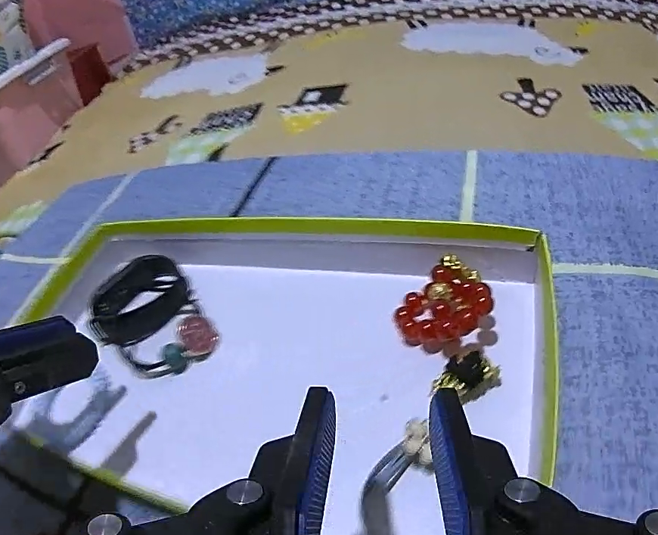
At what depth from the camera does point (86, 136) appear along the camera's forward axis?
78.3 centimetres

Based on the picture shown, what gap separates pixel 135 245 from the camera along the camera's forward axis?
11.67 inches

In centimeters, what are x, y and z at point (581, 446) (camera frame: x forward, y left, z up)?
(14.9, -9.5, -6.8)

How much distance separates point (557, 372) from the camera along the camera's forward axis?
0.144m

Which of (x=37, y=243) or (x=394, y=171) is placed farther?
(x=37, y=243)

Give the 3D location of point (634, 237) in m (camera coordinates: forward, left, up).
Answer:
(0.220, -0.170, 0.018)

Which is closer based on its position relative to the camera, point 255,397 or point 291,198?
point 255,397

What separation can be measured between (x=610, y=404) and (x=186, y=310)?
0.722 ft

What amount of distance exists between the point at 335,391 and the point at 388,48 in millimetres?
742

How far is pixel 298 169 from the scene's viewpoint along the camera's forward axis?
1.131 ft

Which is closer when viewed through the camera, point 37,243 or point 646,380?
point 646,380

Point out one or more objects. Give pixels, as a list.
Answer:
- silver ring (392, 470)

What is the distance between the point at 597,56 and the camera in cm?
63.2

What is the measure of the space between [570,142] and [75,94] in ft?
3.996

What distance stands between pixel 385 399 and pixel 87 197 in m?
0.368

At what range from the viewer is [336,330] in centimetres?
22.2

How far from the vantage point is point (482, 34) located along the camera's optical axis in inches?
30.79

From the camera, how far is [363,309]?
228 millimetres
